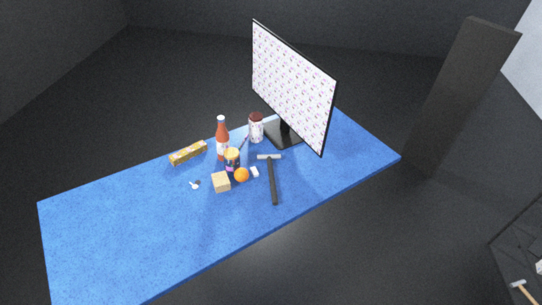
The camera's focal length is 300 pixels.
How much more distant from the viewpoint is the spot at pixel (x=19, y=235) than the monitor at pixel (x=291, y=92)? Answer: roughly 0.75 m
How long would a straight line from the bottle at pixel (x=221, y=138) to the hammer at pixel (x=271, y=173) be? Answer: roughly 0.26 m
In this photo, does the hammer at pixel (x=271, y=173) lie less than 3 m from the point the shot was taken from? Answer: yes
whats closer to the camera the spot at pixel (x=270, y=123) or the jar at pixel (x=231, y=160) Answer: the jar at pixel (x=231, y=160)
